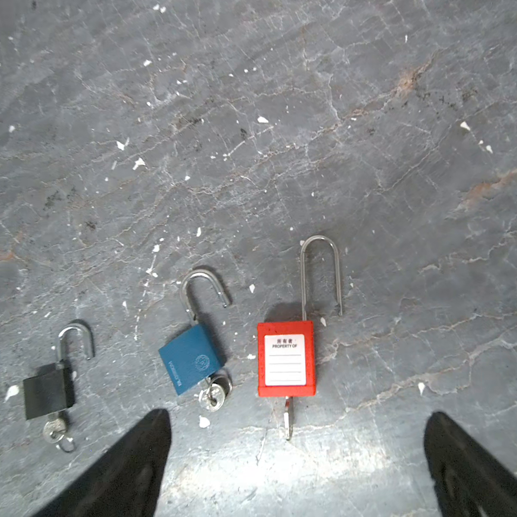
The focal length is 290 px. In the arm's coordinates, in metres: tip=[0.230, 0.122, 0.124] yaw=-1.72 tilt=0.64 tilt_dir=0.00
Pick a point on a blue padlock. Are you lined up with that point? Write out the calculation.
Blue padlock: pixel (192, 360)
Where the gripper would land if lowered vertically: (312, 366)
Offset right in the picture ≈ -0.086 m
Offset up in the picture ≈ 0.002 m
Picture right, in the arm's axes = (cos(yaw), sin(yaw)) = (cos(-1.72), sin(-1.72)) = (-0.149, -0.989)
Picture up, in the arm's axes = (-sin(yaw), cos(yaw)) = (0.989, -0.149)
Move = offset right × picture right + offset up × picture up = -0.086 × (-0.149, -0.989) + 0.002 × (0.989, -0.149) = (0.015, 0.085) m
New position = tip + move = (0.230, 0.122) + (0.015, 0.085) = (0.245, 0.207) m
Distance to move = √(0.015² + 0.085²) = 0.086 m
Lined up (within 0.02 m)? 0.086 ≥ 0.02, so no
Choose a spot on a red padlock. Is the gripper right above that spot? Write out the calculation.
Red padlock: pixel (285, 358)
Where the gripper would land if lowered vertically: (312, 366)
Offset right in the picture ≈ -0.018 m
Offset up in the picture ≈ 0.004 m
Picture right, in the arm's axes = (cos(yaw), sin(yaw)) = (cos(-1.72), sin(-1.72)) = (-0.149, -0.989)
Picture up, in the arm's axes = (-sin(yaw), cos(yaw)) = (0.989, -0.149)
Move = offset right × picture right + offset up × picture up = -0.018 × (-0.149, -0.989) + 0.004 × (0.989, -0.149) = (0.007, 0.017) m
New position = tip + move = (0.230, 0.122) + (0.007, 0.017) = (0.237, 0.139) m
Distance to move = √(0.007² + 0.017²) = 0.018 m
Lined up (within 0.02 m)? 0.018 < 0.02, so yes
